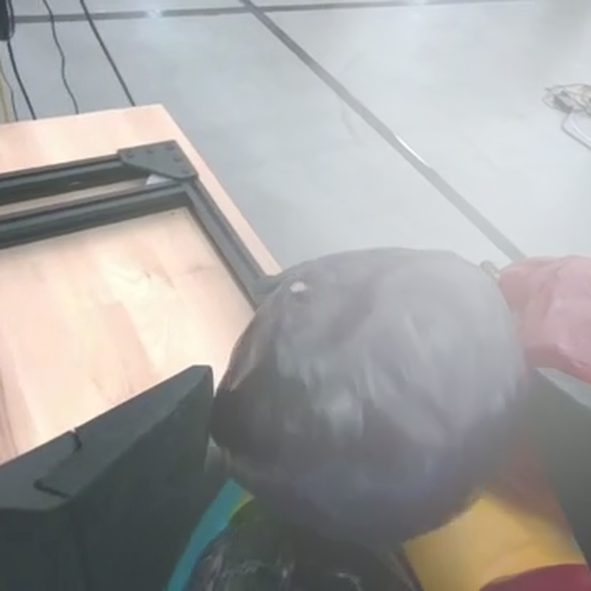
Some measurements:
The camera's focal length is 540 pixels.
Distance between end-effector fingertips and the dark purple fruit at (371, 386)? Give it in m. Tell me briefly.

Measured at the fingertips, my distance to the dark purple fruit at (371, 386) is 0.022 meters.

